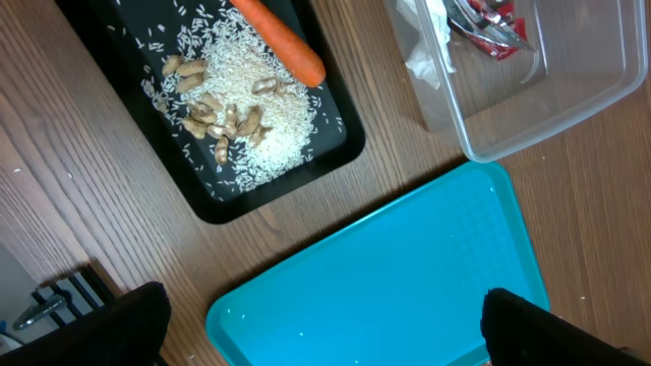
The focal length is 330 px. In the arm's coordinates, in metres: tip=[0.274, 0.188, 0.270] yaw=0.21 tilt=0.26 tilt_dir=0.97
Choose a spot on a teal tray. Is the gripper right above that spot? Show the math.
Teal tray: pixel (371, 300)
Where the gripper would land: (277, 146)
Error right in the image ≈ 0.116 m
Error up in the image ≈ -0.206 m
Image right, in the arm's axes = (cos(yaw), sin(yaw)) = (cos(0.21), sin(0.21)) = (0.978, 0.208)
Image up, in the arm's axes = (-sin(yaw), cos(yaw)) = (-0.208, 0.978)
Move = error right × image right + error up × image up = 0.116 × (0.978, 0.208) + (-0.206) × (-0.208, 0.978) = (0.156, -0.177) m
New position = tip + move = (0.274, 0.188) + (0.156, -0.177) = (0.430, 0.011) m
Length of the move = √(0.156² + (-0.177)²) = 0.236 m
Lined up (within 0.02 m)? 0.236 ≥ 0.02, so no
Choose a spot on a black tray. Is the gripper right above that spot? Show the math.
Black tray: pixel (220, 203)
Where the gripper would land: (277, 146)
Error right in the image ≈ -0.064 m
Error up in the image ≈ -0.063 m
Image right, in the arm's axes = (cos(yaw), sin(yaw)) = (cos(0.21), sin(0.21)) = (0.978, 0.208)
Image up, in the arm's axes = (-sin(yaw), cos(yaw)) = (-0.208, 0.978)
Move = error right × image right + error up × image up = -0.064 × (0.978, 0.208) + (-0.063) × (-0.208, 0.978) = (-0.049, -0.075) m
New position = tip + move = (0.274, 0.188) + (-0.049, -0.075) = (0.225, 0.113) m
Length of the move = √((-0.049)² + (-0.075)²) = 0.090 m
Lined up (within 0.02 m)? 0.090 ≥ 0.02, so no
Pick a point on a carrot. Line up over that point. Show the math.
Carrot: pixel (303, 64)
Where the gripper would land: (277, 146)
Error right in the image ≈ 0.025 m
Error up in the image ≈ 0.080 m
Image right, in the arm's axes = (cos(yaw), sin(yaw)) = (cos(0.21), sin(0.21)) = (0.978, 0.208)
Image up, in the arm's axes = (-sin(yaw), cos(yaw)) = (-0.208, 0.978)
Move = error right × image right + error up × image up = 0.025 × (0.978, 0.208) + 0.080 × (-0.208, 0.978) = (0.008, 0.083) m
New position = tip + move = (0.274, 0.188) + (0.008, 0.083) = (0.282, 0.271) m
Length of the move = √(0.008² + 0.083²) = 0.083 m
Already lined up (within 0.02 m)? 0.083 ≥ 0.02, so no
